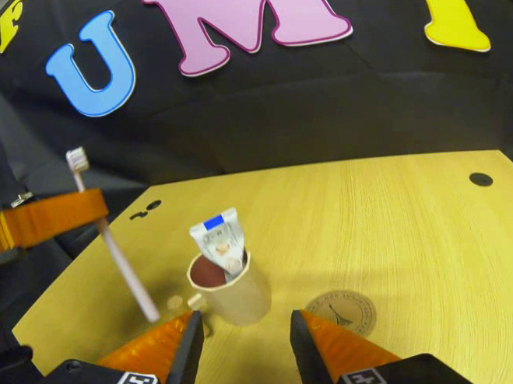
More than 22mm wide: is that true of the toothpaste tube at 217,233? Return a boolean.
true

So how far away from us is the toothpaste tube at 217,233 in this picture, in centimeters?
About 23.9cm.

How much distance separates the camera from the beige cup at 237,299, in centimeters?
26.4cm.

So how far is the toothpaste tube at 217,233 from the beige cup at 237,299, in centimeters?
That's roughly 9.5cm.

